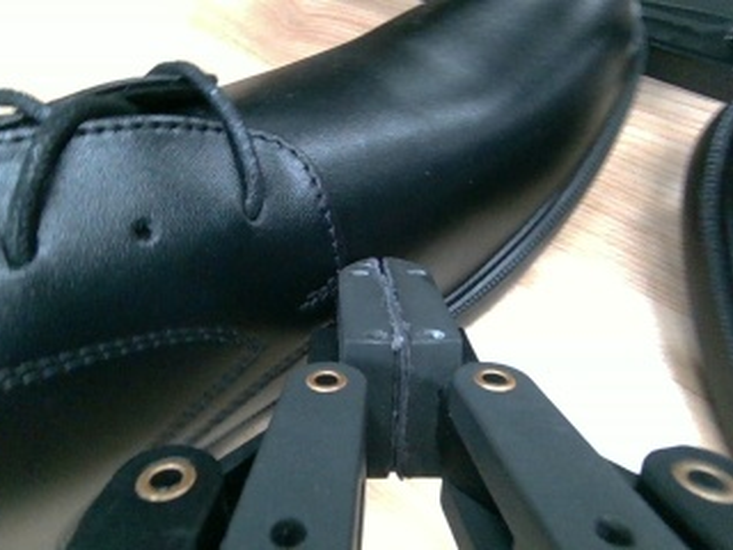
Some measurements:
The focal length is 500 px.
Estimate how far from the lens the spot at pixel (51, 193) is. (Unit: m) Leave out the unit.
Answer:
0.086
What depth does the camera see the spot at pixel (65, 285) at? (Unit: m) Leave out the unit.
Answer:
0.086
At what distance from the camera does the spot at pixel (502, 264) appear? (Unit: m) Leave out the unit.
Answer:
0.147
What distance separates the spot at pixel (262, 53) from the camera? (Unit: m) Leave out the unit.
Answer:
0.220
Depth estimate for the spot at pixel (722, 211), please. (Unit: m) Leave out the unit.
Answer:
0.130
